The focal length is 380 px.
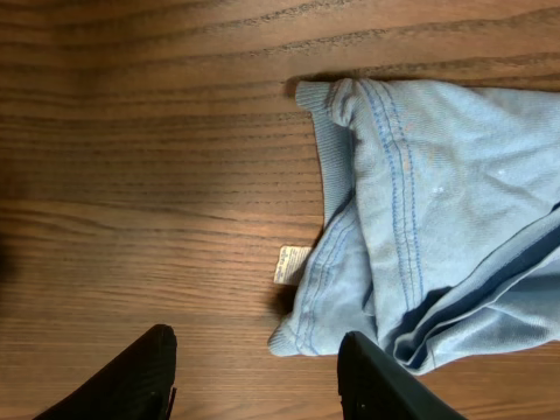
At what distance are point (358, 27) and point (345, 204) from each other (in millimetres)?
83

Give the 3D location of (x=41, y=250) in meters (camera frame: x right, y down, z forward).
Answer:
(-0.120, 0.020, 0.184)

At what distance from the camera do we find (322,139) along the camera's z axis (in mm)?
176

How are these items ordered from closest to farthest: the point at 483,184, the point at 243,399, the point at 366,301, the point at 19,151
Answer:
the point at 19,151, the point at 483,184, the point at 366,301, the point at 243,399

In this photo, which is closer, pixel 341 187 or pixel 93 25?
pixel 93 25

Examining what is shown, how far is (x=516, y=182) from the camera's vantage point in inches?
7.92

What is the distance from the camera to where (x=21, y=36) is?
0.445ft

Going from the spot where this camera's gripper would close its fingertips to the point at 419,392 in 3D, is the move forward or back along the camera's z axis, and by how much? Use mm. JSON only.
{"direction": "back", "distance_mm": 31}

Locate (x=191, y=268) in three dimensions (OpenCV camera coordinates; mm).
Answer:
(-48, 32, 204)

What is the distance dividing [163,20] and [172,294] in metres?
0.140

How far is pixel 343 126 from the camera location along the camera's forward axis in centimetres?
17.4

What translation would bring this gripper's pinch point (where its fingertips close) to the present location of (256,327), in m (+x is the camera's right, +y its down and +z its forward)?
(-0.009, 0.039, 0.139)

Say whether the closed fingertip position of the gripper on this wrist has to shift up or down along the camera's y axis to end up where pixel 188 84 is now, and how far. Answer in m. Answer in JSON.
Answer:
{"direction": "up", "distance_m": 0.086}

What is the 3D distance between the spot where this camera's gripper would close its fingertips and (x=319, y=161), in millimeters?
107

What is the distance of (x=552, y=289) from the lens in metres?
0.240

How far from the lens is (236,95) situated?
160 millimetres

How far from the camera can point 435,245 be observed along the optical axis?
21.1cm

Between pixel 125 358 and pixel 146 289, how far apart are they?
0.143 meters

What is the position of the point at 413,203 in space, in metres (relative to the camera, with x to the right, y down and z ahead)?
(0.067, -0.003, 0.196)

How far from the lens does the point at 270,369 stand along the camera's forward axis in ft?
0.848

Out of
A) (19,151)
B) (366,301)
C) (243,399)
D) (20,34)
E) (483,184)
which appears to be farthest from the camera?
(243,399)

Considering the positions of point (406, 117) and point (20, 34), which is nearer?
point (20, 34)

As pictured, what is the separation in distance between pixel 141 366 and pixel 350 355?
0.045 metres

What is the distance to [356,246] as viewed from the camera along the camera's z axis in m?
0.212

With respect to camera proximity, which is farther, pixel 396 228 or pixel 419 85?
pixel 396 228

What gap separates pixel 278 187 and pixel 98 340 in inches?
5.68

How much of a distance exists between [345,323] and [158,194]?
14.0cm
